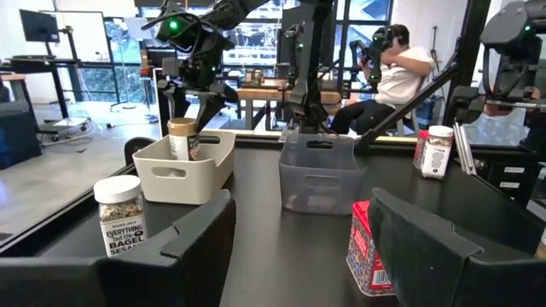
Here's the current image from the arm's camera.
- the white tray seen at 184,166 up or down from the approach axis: down
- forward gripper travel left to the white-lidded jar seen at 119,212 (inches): 8
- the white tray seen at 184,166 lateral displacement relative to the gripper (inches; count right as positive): -6
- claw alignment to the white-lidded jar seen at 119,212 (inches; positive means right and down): (-8, +5)
